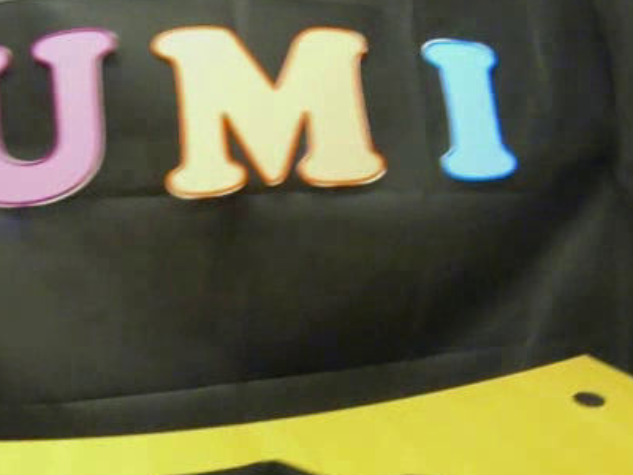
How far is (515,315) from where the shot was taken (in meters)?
0.87

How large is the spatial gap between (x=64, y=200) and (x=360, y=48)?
21.79 inches

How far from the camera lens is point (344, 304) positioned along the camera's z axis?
0.81 m

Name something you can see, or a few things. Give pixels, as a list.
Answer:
- yellow wooden worktop [610, 474]

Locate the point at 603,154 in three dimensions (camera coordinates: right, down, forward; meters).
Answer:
(0.585, -0.199, 0.877)

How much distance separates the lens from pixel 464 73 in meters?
0.84

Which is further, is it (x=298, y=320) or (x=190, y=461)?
(x=298, y=320)

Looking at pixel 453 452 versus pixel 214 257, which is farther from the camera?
pixel 214 257

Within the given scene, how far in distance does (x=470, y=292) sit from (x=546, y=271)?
16.5 cm

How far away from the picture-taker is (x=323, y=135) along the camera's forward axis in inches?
30.95

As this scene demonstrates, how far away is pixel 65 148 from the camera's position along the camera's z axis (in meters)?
0.66

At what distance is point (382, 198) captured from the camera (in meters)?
0.82

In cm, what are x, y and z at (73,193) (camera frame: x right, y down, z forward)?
(-34.8, -7.9, 66.6)

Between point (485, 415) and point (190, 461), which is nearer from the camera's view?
point (190, 461)

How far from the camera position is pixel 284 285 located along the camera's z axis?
30.65 inches

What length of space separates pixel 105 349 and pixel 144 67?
495 millimetres

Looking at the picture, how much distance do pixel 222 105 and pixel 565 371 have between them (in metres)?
0.73

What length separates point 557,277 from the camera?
0.87 meters
